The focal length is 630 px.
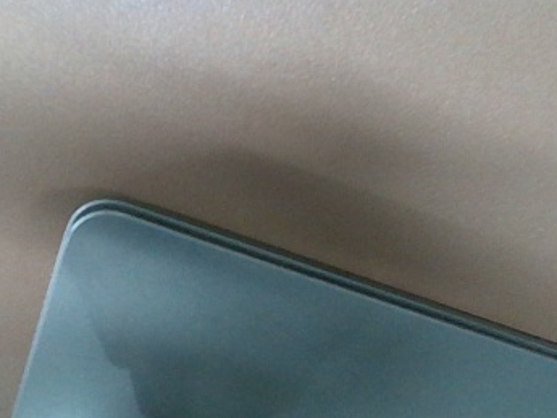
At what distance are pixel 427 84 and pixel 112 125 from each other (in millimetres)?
67

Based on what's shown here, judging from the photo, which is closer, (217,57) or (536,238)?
(217,57)

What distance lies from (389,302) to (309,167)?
3.8 cm

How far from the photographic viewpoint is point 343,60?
0.448 feet

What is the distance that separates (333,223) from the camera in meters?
0.148

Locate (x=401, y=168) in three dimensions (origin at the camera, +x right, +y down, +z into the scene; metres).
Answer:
(0.027, -0.009, 0.146)

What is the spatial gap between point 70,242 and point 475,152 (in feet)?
0.303

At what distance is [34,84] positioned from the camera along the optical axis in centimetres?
12.8

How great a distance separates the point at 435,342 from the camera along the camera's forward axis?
0.156 metres

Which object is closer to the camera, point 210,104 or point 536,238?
point 210,104

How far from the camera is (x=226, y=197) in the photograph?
0.466 feet

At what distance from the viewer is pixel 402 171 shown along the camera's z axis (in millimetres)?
146

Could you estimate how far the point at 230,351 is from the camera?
148 mm

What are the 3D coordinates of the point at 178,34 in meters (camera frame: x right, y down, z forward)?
(-0.021, -0.035, 0.130)

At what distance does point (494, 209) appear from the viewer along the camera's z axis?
0.498 ft

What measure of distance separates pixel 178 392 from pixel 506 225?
8.8 centimetres

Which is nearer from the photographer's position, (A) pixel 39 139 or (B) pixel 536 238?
(A) pixel 39 139

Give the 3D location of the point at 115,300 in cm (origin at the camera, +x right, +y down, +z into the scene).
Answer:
(-3.8, 2.1, 14.1)

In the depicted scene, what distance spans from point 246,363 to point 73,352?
4.2 centimetres

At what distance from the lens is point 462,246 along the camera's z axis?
0.505ft

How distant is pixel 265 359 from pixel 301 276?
0.023 m
